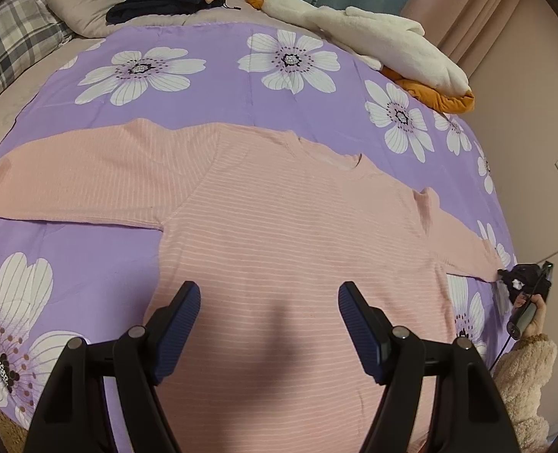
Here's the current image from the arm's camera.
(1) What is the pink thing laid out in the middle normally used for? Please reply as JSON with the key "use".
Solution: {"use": "wearing on the upper body"}
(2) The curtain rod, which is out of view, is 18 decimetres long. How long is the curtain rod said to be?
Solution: The curtain rod is said to be 18 decimetres long.
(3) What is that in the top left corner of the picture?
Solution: It is a soft, cushion-like item with a plaid pattern.
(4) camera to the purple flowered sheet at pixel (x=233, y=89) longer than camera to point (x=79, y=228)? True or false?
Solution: True.
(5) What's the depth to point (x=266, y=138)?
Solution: 296 millimeters.
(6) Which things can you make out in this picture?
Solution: I can see a pink long-sleeved top, a purple sheet with white flowers, a plaid item, a black cloth, a white plush-looking item, something orange, a hand with a fluffy sleeve, and dark gripper jaws.
